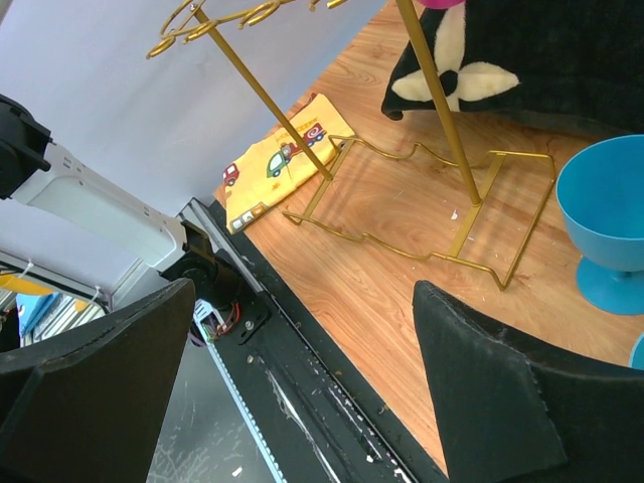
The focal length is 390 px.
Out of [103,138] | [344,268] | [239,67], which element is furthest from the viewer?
[103,138]

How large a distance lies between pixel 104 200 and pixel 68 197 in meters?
0.035

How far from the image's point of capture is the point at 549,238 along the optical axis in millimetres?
428

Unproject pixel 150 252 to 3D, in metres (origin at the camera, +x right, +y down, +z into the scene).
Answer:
(-0.217, 0.017, 0.501)

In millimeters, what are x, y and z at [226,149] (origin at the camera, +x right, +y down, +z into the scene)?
(-202, -196, 857)

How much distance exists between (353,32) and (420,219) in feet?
1.812

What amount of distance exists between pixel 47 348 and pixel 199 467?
1.765ft

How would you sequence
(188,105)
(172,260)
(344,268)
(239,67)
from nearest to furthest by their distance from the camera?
(239,67) < (172,260) < (344,268) < (188,105)

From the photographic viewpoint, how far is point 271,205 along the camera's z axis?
0.701m

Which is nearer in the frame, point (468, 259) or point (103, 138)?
point (468, 259)

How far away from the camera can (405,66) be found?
502mm

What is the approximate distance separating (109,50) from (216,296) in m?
0.457

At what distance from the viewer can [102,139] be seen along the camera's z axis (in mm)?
718

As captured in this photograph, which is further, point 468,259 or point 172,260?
point 172,260

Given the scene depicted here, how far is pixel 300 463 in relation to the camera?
0.454 meters

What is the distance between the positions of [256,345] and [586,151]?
0.465 meters

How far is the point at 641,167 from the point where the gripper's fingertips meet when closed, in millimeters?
283

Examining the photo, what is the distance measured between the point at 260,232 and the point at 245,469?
1.202ft

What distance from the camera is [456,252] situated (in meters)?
0.477

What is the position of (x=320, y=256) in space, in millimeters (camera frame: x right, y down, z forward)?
(2, 26, 594)

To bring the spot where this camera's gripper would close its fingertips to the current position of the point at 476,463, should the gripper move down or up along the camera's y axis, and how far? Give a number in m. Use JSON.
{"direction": "down", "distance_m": 0.033}

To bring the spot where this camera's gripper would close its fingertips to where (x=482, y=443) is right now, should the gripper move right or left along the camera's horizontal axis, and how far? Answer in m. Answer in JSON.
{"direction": "right", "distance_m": 0.044}

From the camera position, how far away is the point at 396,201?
565mm

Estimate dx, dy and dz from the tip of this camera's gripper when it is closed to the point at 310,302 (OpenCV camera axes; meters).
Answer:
(-0.006, 0.071, 0.414)

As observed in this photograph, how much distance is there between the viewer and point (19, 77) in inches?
24.04

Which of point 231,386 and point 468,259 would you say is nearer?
point 468,259

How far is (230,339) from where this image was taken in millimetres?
607
